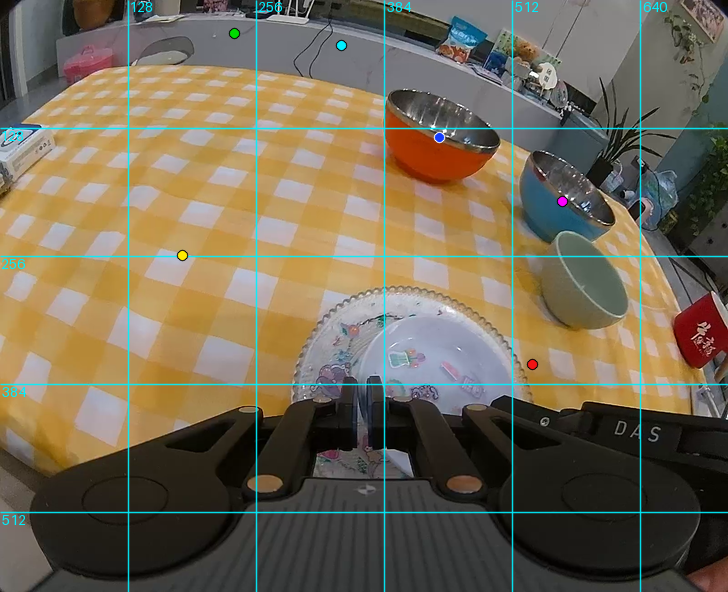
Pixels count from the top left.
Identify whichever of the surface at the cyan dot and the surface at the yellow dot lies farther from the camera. The surface at the cyan dot.
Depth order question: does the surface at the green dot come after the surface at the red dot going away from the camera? Yes.
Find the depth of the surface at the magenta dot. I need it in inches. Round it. 11 inches.
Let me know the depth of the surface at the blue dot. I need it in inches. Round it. 11 inches.
